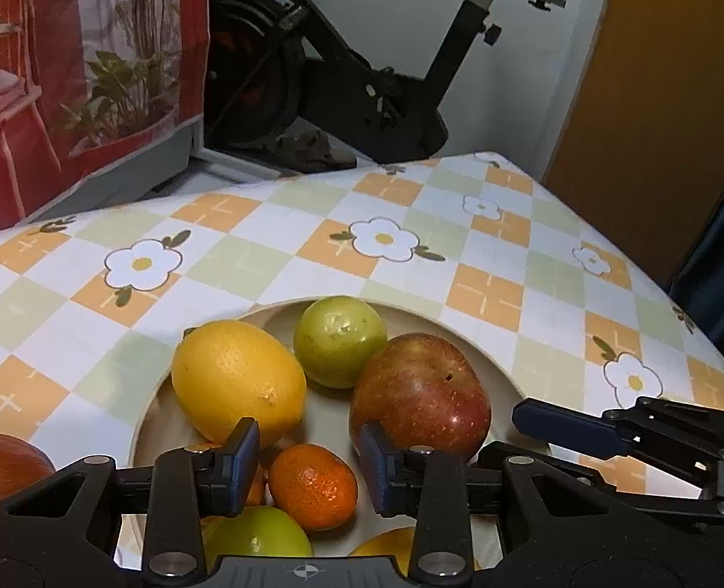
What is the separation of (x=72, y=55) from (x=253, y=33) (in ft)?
1.654

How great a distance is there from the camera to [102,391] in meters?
0.212

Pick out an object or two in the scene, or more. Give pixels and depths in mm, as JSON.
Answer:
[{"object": "cream bowl", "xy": [499, 378], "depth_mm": 237}, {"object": "small mandarin", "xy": [313, 486], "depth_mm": 162}]

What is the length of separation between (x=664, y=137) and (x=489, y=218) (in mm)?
473

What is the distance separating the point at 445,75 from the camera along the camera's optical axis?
968mm

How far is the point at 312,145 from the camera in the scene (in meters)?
1.365

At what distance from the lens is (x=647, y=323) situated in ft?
1.110

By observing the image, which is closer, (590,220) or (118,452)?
(118,452)

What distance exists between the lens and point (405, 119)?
1.075 metres

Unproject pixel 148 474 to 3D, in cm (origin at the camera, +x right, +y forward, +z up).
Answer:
(-4.7, 8.9, -4.0)

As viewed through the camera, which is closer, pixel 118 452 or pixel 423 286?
pixel 118 452

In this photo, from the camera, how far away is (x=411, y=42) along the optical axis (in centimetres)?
118.6

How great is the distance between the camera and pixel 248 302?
0.280 meters

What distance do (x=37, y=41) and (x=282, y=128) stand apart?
29.27 inches

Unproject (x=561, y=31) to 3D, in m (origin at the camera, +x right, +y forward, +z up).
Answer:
(0.567, 1.015, 0.719)

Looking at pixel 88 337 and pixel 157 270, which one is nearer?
pixel 88 337

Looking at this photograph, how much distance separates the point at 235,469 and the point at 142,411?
0.338ft

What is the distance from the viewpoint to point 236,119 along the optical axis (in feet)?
4.003
